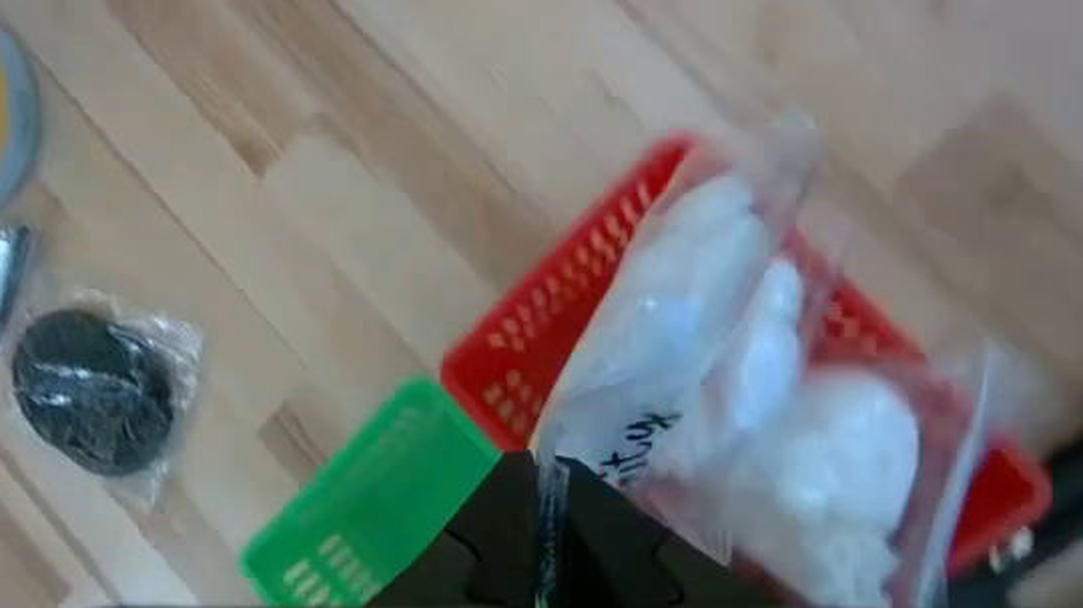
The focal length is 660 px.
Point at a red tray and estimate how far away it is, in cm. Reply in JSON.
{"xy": [500, 370], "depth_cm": 23.8}
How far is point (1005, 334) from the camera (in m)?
0.230
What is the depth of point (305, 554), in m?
0.275
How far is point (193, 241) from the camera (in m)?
0.310
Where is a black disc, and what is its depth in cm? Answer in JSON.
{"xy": [89, 372], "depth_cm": 31.9}
